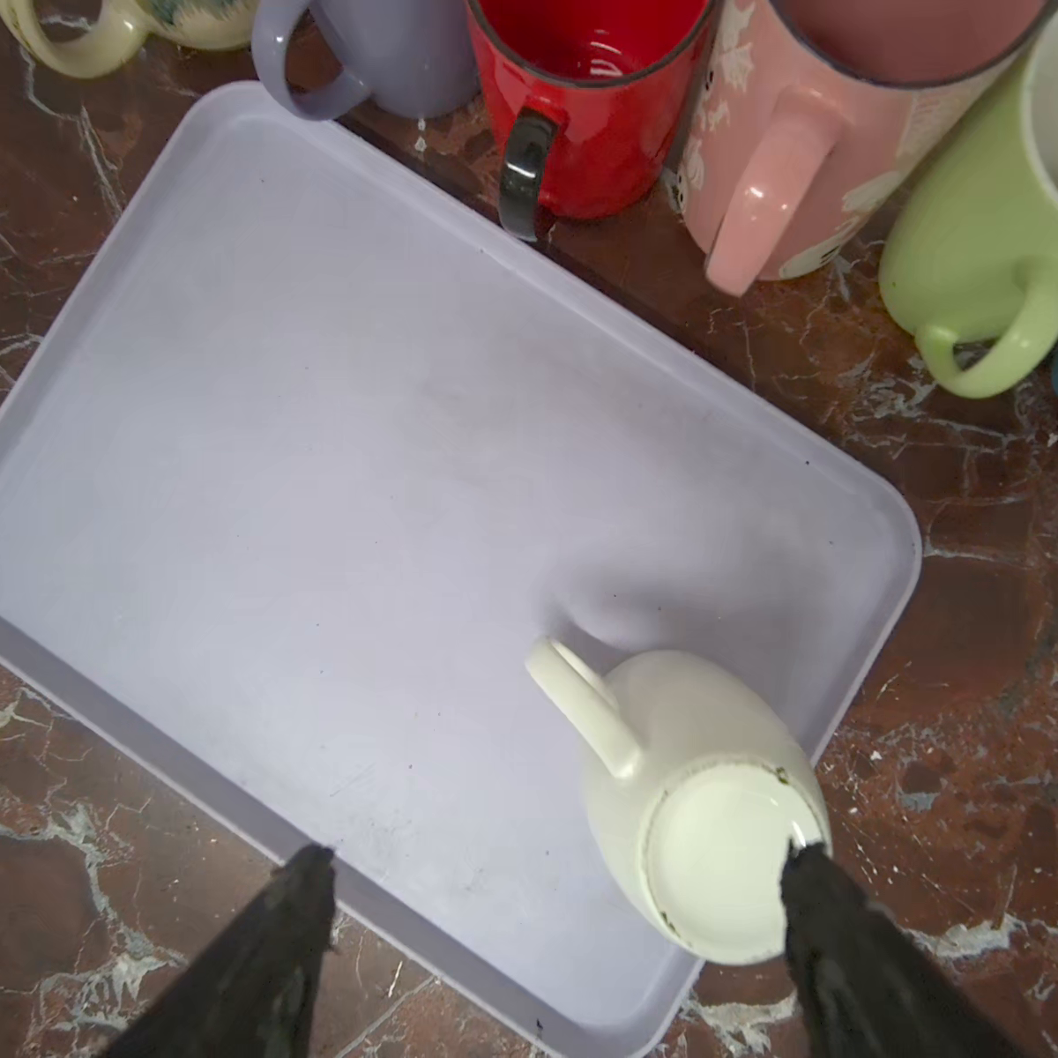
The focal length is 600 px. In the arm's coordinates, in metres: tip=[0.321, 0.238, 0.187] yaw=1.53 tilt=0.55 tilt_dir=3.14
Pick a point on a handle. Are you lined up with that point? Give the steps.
Handle: pixel (576, 689)
Spot straight below the gripper: (553, 717)
Offset right in the image ~ 0.009 m
Offset up in the image ~ 0.009 m
Image right, in the arm's axes = (cos(yaw), sin(yaw)) = (cos(1.53), sin(1.53)) = (0.041, 0.999)
Image up, in the arm's axes = (-sin(yaw), cos(yaw)) = (-0.999, 0.041)
Move = offset right * image right + offset up * image up = 0.009 * (0.041, 0.999) + 0.009 * (-0.999, 0.041) = (-0.009, 0.009) m
Target = tip + move = (0.321, 0.238) + (-0.009, 0.009) = (0.312, 0.247) m
Length of the move = sqrt((-0.009)**2 + 0.009**2) = 0.013 m
Lined up (within 0.02 m)? 0.013 < 0.02, so yes
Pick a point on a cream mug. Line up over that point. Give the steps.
Cream mug: pixel (705, 802)
Spot straight below the gripper: (553, 717)
Offset right in the image ~ 0.043 m
Offset up in the image ~ -0.013 m
Image right, in the arm's axes = (cos(yaw), sin(yaw)) = (cos(1.53), sin(1.53)) = (0.041, 0.999)
Image up, in the arm's axes = (-sin(yaw), cos(yaw)) = (-0.999, 0.041)
Move = offset right * image right + offset up * image up = 0.043 * (0.041, 0.999) + (-0.013) * (-0.999, 0.041) = (0.015, 0.042) m
Target = tip + move = (0.321, 0.238) + (0.015, 0.042) = (0.336, 0.280) m
Length of the move = sqrt(0.015**2 + 0.042**2) = 0.045 m
Lined up before moving (within 0.02 m)? 0.045 >= 0.02, so no
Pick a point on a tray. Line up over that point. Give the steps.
Tray: pixel (340, 457)
Spot straight below the gripper: (553, 717)
Offset right in the image ~ -0.097 m
Offset up in the image ~ 0.099 m
Image right, in the arm's axes = (cos(yaw), sin(yaw)) = (cos(1.53), sin(1.53)) = (0.041, 0.999)
Image up, in the arm's axes = (-sin(yaw), cos(yaw)) = (-0.999, 0.041)
Move = offset right * image right + offset up * image up = -0.097 * (0.041, 0.999) + 0.099 * (-0.999, 0.041) = (-0.103, -0.093) m
Target = tip + move = (0.321, 0.238) + (-0.103, -0.093) = (0.218, 0.145) m
Length of the move = sqrt((-0.103)**2 + (-0.093)**2) = 0.139 m
Lined up before moving (within 0.02 m)? 0.139 >= 0.02, so no
